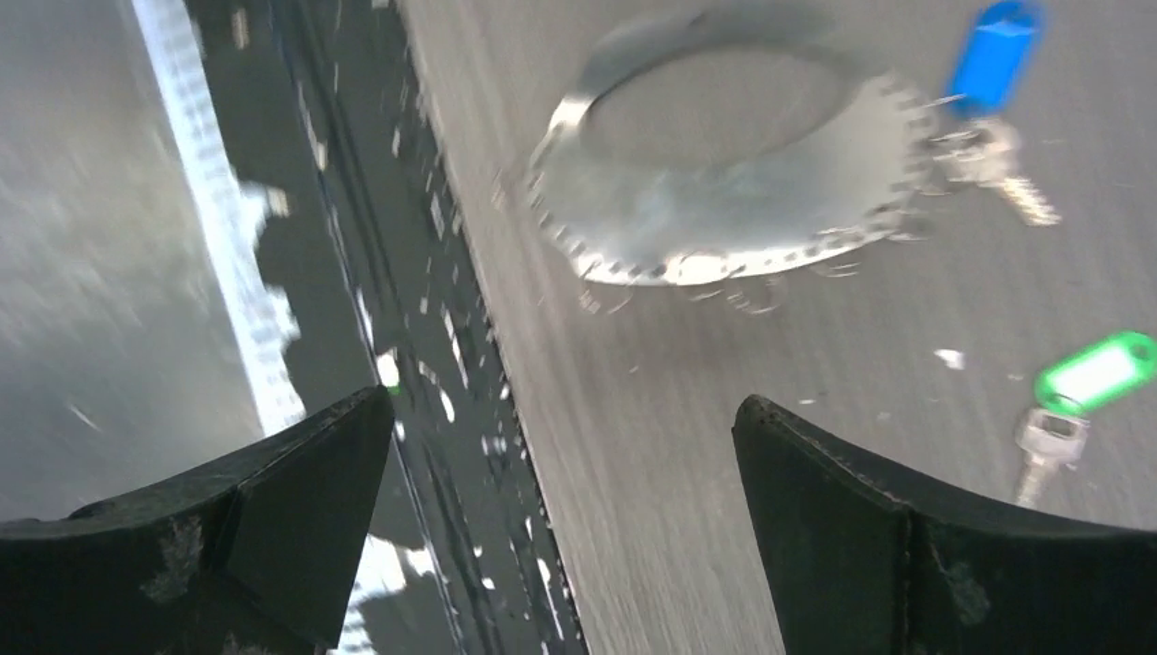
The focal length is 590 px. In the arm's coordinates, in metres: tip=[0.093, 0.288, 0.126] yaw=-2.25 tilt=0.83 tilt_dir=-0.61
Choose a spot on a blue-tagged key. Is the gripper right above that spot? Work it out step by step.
Blue-tagged key: pixel (1006, 30)
Spot straight below the gripper: (586, 361)
Gap right in the picture ≈ 0.173 m
Gap up in the picture ≈ 0.137 m
Picture right, in the arm's axes = (cos(yaw), sin(yaw)) = (cos(-2.25), sin(-2.25)) = (-0.628, -0.778)
Picture up, in the arm's axes = (-sin(yaw), cos(yaw)) = (0.778, -0.628)
Move = gap right * picture right + gap up * picture up = 0.173 * (-0.628, -0.778) + 0.137 * (0.778, -0.628) = (-0.002, -0.221) m
New position = tip + move = (0.093, 0.288) + (-0.002, -0.221) = (0.091, 0.067) m
Length of the move = sqrt((-0.002)^2 + (-0.221)^2) = 0.221 m
Lined up (within 0.02 m)? 0.221 >= 0.02, so no
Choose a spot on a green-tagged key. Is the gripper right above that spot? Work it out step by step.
Green-tagged key: pixel (1111, 369)
Spot straight below the gripper: (586, 361)
Gap right in the picture ≈ 0.220 m
Gap up in the picture ≈ -0.001 m
Picture right, in the arm's axes = (cos(yaw), sin(yaw)) = (cos(-2.25), sin(-2.25)) = (-0.628, -0.778)
Picture up, in the arm's axes = (-sin(yaw), cos(yaw)) = (0.778, -0.628)
Move = gap right * picture right + gap up * picture up = 0.220 * (-0.628, -0.778) + (-0.001) * (0.778, -0.628) = (-0.139, -0.171) m
New position = tip + move = (0.093, 0.288) + (-0.139, -0.171) = (-0.046, 0.117) m
Length of the move = sqrt((-0.139)^2 + (-0.171)^2) = 0.220 m
Lined up (within 0.02 m)? 0.220 >= 0.02, so no
